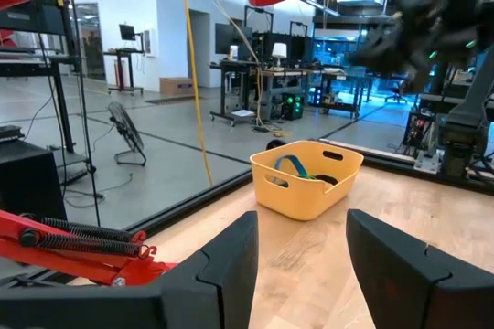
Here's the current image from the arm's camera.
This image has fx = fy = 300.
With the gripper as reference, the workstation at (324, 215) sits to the right.
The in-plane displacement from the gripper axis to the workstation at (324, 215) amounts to 0.073 m right and 0.187 m down.
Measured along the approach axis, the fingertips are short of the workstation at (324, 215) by 0.339 m.
